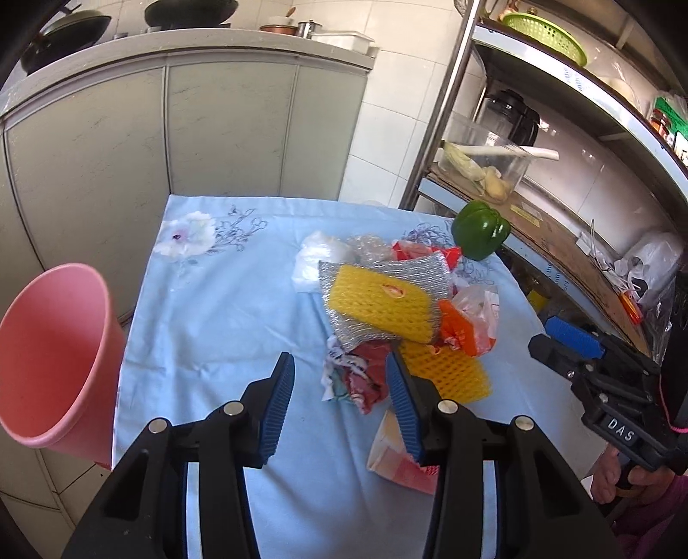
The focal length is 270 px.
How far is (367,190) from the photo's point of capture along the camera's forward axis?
1126 millimetres

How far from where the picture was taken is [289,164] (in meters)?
0.842

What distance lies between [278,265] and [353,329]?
0.134m

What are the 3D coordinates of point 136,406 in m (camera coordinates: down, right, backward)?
(0.087, -0.157, -0.143)

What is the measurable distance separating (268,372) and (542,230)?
2.159ft

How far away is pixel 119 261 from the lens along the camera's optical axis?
1.673 feet

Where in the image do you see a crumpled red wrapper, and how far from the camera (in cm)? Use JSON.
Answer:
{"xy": [366, 379], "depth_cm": 16.8}

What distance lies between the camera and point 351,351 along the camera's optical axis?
0.588ft

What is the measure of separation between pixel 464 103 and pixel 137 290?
1.210 metres

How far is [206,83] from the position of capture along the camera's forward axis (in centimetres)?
41.8

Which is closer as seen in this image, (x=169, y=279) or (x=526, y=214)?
(x=169, y=279)

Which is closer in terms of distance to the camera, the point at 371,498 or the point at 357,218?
the point at 371,498

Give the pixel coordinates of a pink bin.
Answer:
[52,357]

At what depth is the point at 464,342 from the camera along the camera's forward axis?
0.190m

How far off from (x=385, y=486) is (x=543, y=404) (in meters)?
0.214

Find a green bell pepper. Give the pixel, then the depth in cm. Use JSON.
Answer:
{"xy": [480, 230], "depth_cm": 34.3}

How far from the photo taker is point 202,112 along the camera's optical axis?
470 millimetres

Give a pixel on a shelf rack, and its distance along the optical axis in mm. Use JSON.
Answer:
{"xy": [559, 241], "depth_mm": 497}

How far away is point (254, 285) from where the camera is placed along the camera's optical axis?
25.8 cm

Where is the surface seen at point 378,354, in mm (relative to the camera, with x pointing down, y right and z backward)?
(44, 26, -185)

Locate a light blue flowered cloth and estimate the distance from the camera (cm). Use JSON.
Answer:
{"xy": [215, 310], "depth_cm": 22.7}

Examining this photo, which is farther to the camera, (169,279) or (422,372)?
(169,279)

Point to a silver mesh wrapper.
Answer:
[413,269]
